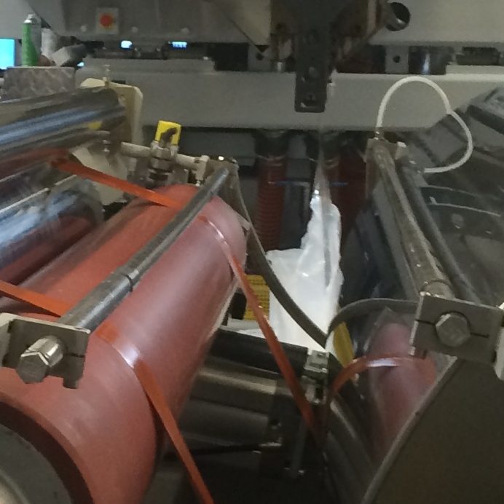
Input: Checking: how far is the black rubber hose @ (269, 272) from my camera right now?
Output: Somewhere near 2.67 meters.
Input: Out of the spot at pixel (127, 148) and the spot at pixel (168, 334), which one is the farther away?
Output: The spot at pixel (127, 148), it's more distant.
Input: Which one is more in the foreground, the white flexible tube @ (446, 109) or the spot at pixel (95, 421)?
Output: The spot at pixel (95, 421) is nearer the lens.
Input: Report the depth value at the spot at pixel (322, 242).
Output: I'd estimate 3.25 meters.
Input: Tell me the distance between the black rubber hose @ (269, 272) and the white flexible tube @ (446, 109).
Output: That's roughly 0.57 meters.
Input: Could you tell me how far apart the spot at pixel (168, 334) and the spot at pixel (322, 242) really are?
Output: It's about 1.44 meters.
